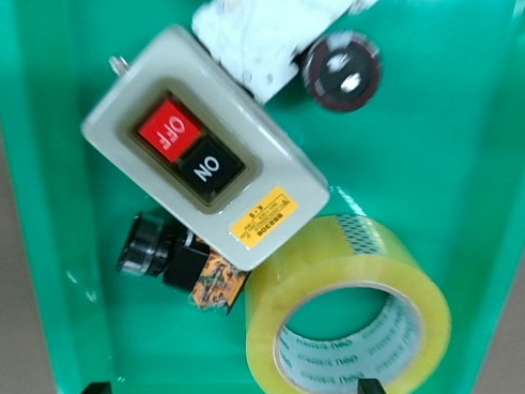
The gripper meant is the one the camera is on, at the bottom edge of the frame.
1. Gripper needs to go left or right to reach the green tray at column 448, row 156?
right
2. Distance from the jaw tips to the green tray along the approach axis (centimeters)?
7.3
3. To point my fingers straight at the tape at column 339, row 253, up or down in my image?
up
4. Operator question: is the tape at column 339, row 253 on the right of the gripper? (Y/N)
Y
5. How far forward along the gripper's axis does the tape at column 339, row 253 sit relative to the gripper's fingertips (centimeters)?
4.3
